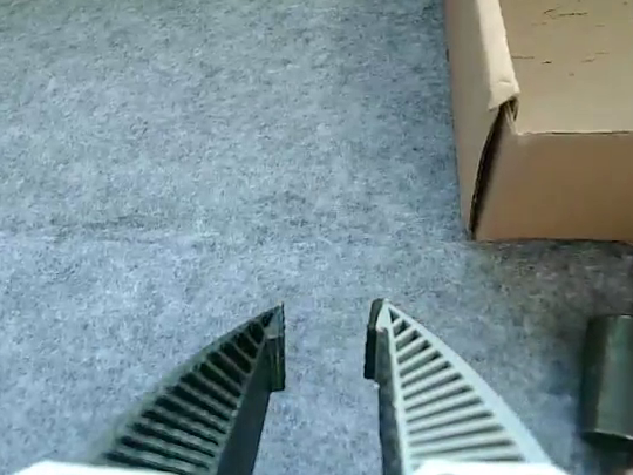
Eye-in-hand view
Query: Between the grey bench located at (x=170, y=137) and the spot at pixel (x=197, y=331), how far is it?
Result: About 8.0 cm.
Query: Tell me if the spot at pixel (x=5, y=212) is beyond 29 cm from the camera. Reply YES or NO.
Result: NO
Query: At what distance from the camera does the spot at pixel (x=483, y=374) appear?
Result: Close to 15.6 cm.
Query: How far back from the lens is the grey bench located at (x=170, y=137)?
Result: Looks like 20.6 cm.
Query: I'm wondering how far the spot at pixel (x=329, y=290) is from the spot at pixel (x=106, y=418).
Result: Approximately 7.8 cm.
Query: Camera-to-spot at pixel (x=197, y=331) range?
Result: The depth is 16.9 cm.
